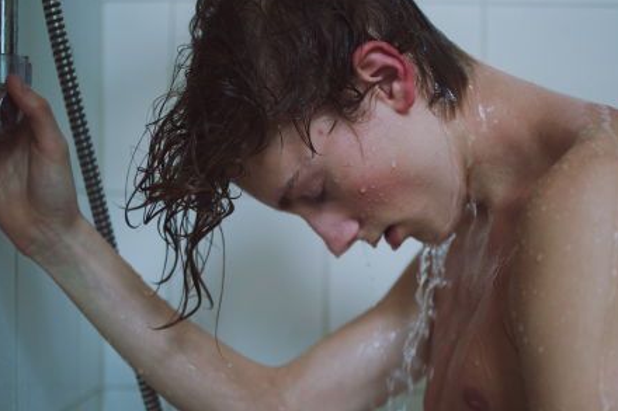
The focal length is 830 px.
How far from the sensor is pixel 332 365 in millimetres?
1024

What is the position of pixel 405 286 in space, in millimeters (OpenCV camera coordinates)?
(121, 103, 1043)

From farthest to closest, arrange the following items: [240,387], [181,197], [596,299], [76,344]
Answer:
[76,344] > [240,387] > [181,197] > [596,299]

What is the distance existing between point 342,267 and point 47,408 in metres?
0.48

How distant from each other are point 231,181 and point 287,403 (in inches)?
13.0

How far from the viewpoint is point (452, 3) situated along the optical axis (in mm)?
1276

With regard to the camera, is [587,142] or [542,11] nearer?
[587,142]

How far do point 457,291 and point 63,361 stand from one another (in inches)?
20.8

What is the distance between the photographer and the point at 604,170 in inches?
25.6

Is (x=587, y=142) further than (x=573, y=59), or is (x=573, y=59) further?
(x=573, y=59)

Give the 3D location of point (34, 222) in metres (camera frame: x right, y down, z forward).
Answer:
(-0.26, 0.02, 0.79)

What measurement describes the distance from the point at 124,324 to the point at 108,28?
22.4 inches

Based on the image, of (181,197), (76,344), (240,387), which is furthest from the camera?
(76,344)

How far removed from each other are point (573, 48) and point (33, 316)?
34.5 inches

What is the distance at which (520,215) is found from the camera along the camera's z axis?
2.39 feet

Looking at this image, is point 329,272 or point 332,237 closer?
point 332,237

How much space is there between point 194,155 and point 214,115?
40 millimetres

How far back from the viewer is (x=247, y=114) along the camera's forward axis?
0.74 meters

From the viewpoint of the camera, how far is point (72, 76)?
2.67 feet

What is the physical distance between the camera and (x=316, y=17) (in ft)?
2.50

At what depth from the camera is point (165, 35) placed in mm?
1264

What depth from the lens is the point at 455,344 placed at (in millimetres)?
910

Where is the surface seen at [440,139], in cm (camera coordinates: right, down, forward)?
(13, -6, 81)
